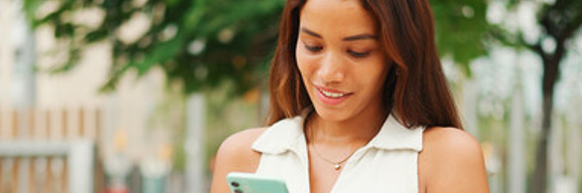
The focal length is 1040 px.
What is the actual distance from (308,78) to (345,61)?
0.09 m

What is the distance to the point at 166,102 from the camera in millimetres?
25675

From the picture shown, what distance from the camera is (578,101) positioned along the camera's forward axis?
47.1 ft

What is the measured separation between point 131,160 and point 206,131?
1002cm

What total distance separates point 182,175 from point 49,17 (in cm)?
746

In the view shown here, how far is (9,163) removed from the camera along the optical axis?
1300 centimetres

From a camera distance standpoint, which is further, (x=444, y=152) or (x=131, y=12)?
(x=131, y=12)

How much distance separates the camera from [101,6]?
1273 centimetres

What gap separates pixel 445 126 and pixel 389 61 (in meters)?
0.19

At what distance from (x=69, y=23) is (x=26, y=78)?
113cm

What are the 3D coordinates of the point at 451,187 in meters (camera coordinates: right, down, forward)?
(0.29, 0.17, 1.87)

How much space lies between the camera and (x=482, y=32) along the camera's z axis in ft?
27.0

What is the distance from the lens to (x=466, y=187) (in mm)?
1869

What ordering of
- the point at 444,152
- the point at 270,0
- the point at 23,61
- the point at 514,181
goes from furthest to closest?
the point at 514,181 > the point at 23,61 > the point at 270,0 > the point at 444,152

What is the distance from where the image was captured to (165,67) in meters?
13.1

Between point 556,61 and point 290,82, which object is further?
point 556,61

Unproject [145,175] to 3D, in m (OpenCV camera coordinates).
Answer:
(-2.38, 1.30, 17.00)

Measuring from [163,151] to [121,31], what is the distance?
868cm

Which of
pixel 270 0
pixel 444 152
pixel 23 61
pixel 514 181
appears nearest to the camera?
pixel 444 152

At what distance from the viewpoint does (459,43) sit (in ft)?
27.8

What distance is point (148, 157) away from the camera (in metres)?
19.6

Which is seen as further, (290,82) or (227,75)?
(227,75)

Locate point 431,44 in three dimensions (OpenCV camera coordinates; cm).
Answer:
(27, -10, 198)
